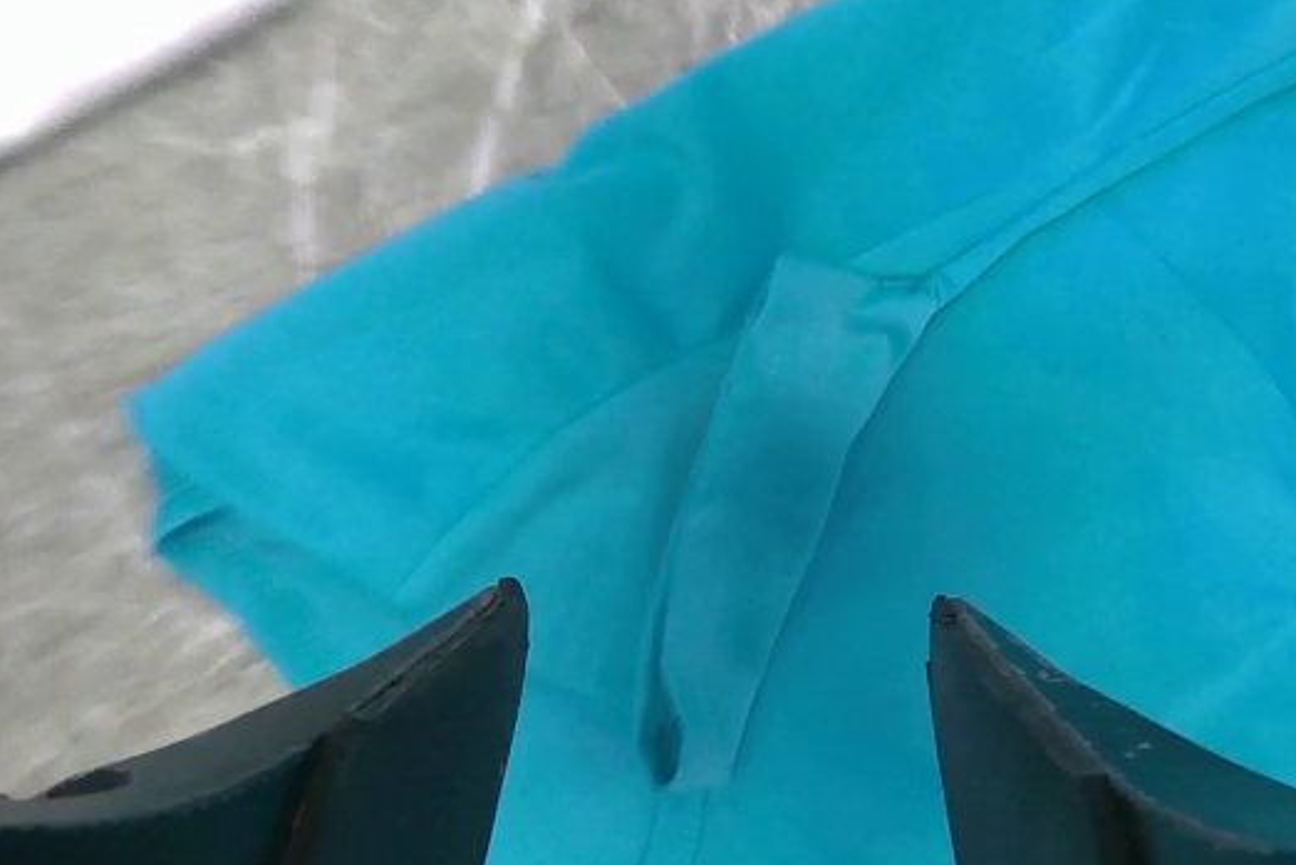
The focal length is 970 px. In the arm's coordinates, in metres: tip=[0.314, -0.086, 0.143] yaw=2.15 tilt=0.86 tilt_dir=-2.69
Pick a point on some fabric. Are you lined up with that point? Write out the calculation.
Fabric: at (1091, 283)
Spot straight below the gripper: (679, 549)
Error right in the image ≈ 0.123 m
Error up in the image ≈ 0.080 m
Image right, in the arm's axes = (cos(yaw), sin(yaw)) = (cos(2.15), sin(2.15)) = (-0.547, 0.837)
Image up, in the arm's axes = (-sin(yaw), cos(yaw)) = (-0.837, -0.547)
Move = error right × image right + error up × image up = 0.123 × (-0.547, 0.837) + 0.080 × (-0.837, -0.547) = (-0.134, 0.059) m
Goal = tip + move = (0.314, -0.086) + (-0.134, 0.059) = (0.180, -0.027) m
Distance to move = √((-0.134)² + 0.059²) = 0.146 m
Lined up (within 0.02 m)? 0.146 ≥ 0.02, so no
